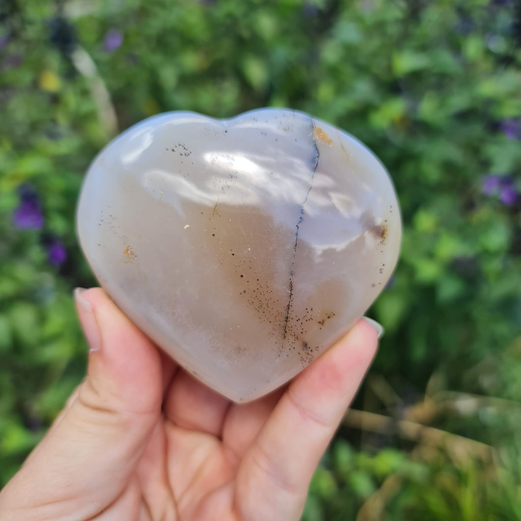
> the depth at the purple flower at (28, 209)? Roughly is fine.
434 millimeters
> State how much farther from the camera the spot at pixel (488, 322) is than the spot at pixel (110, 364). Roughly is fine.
150 millimeters
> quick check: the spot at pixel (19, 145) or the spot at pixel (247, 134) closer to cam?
The spot at pixel (247, 134)
